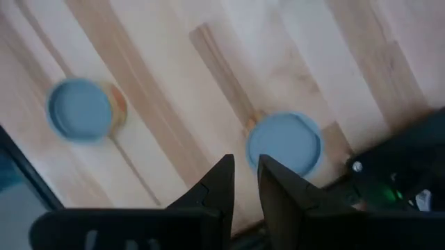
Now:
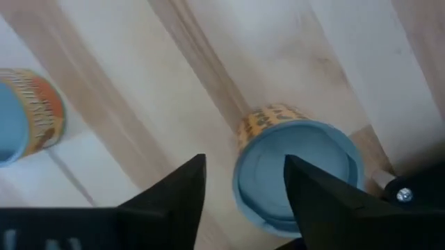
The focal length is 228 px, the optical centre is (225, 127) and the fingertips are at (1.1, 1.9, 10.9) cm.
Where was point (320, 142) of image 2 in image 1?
[298, 126]
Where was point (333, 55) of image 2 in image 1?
[309, 74]
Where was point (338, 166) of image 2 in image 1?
[309, 144]
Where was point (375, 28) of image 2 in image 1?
[336, 59]
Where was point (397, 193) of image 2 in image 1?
[352, 165]
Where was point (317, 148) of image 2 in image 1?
[296, 130]
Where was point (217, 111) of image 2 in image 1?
[232, 112]
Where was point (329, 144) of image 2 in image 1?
[303, 127]
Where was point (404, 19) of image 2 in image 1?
[354, 53]
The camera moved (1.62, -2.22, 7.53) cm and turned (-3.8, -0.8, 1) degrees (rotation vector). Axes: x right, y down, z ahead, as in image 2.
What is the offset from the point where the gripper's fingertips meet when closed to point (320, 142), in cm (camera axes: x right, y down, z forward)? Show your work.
Match in image 1: (298, 126)
Lens distortion: small
Corrected for the turn = (298, 126) rotated by (3.8, 0.8, -1) degrees = (302, 109)
Shift in y = 109 - 142 = -33 px
Pixels from centre = 109 - 127 = -18 px
Depth = (focal length * move down - pixels from centre * move ahead) / shift = (228 * (-2.22) - (-18) * 7.53) / (-33) = (-506.16 - (-135.54)) / (-33) = -370.62 / (-33) = 11.2 cm
Right of the camera = (x - centre x) * depth / focal length = (320 - 225) * 11.2 / 228 = 4.7 cm
Down from the camera = (y - centre y) * depth / focal length = (142 - 127) * 11.2 / 228 = 0.7 cm
Offset = (right, down, depth) - fingertips = (4.7, 0.7, 11.2) - (1.1, 1.9, 10.9) = (3.6, -1.2, 0.3) cm
Between the fingers? maybe
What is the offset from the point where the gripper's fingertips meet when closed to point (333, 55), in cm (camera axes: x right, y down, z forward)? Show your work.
Match in image 1: (309, 74)
Lens distortion: small
Corrected for the turn = (309, 74) rotated by (3.8, 0.8, -1) degrees = (313, 56)
Shift in x = 313 - 333 = -20 px
Pixels from centre = 313 - 225 = 88 px
Depth = (focal length * move right - pixels from centre * move ahead) / shift = (228 * 1.62 - 88 * 7.53) / (-20) = (369.36 - 662.64) / (-20) = -293.28 / (-20) = 14.7 cm
Right of the camera = (x - centre x) * depth / focal length = (333 - 225) * 14.7 / 228 = 7.0 cm
Down from the camera = (y - centre y) * depth / focal length = (55 - 127) * 14.7 / 228 = -4.6 cm
Offset = (right, down, depth) - fingertips = (7.0, -4.6, 14.7) - (1.1, 1.9, 10.9) = (5.9, -6.5, 3.8) cm
Between the fingers? no
